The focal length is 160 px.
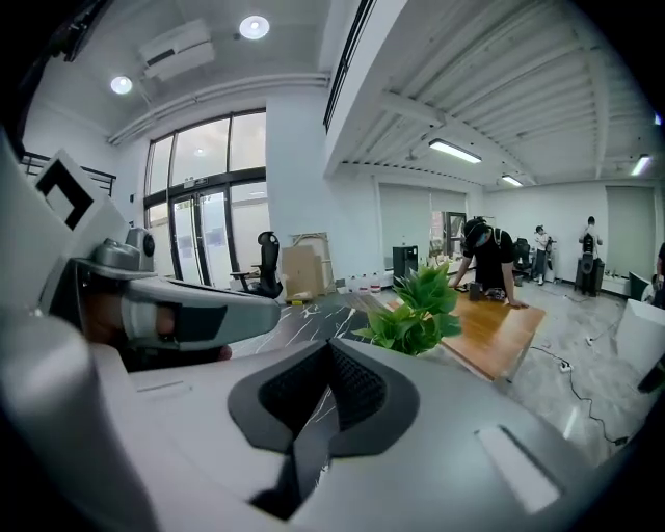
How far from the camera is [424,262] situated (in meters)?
4.030

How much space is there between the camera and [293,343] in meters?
0.520

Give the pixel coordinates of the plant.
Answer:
(418, 307)

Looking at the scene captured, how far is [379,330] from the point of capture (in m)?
0.333
